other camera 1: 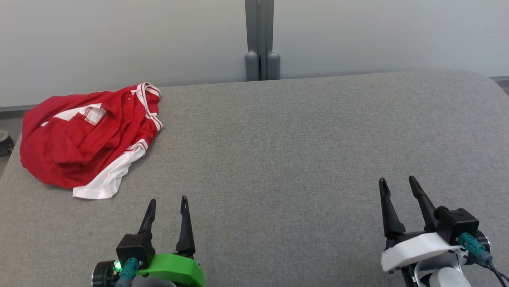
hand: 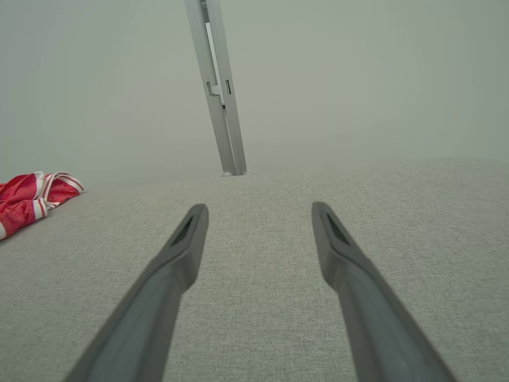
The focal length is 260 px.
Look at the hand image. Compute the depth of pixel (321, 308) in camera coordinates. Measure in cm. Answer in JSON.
{"answer_cm": 21.8}

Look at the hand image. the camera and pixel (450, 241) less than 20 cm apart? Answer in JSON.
{"answer": false}

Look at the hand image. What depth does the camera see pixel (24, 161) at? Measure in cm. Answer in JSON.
{"answer_cm": 85.0}

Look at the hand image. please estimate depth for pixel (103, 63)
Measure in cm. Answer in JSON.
{"answer_cm": 68.2}

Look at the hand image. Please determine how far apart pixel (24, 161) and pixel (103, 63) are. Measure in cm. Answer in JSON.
{"answer_cm": 47.5}

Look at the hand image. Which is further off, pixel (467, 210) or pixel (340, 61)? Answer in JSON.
{"answer": "pixel (340, 61)"}

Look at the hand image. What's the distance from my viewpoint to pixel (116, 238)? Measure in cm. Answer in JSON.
{"answer_cm": 33.7}

